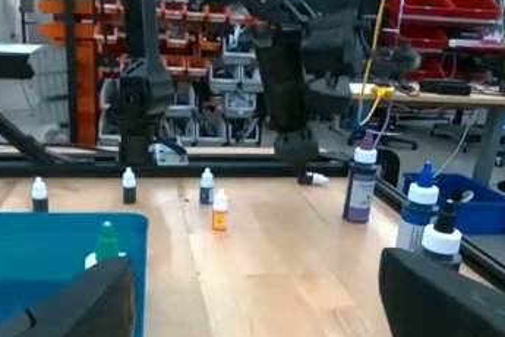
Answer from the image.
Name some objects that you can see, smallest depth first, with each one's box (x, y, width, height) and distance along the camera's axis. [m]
1. small orange bottle: [212, 189, 16, 41]; 0.598 m
2. dark purple bottle: [343, 132, 36, 91]; 0.607 m
3. orange storage bin: [199, 32, 23, 24]; 2.253 m

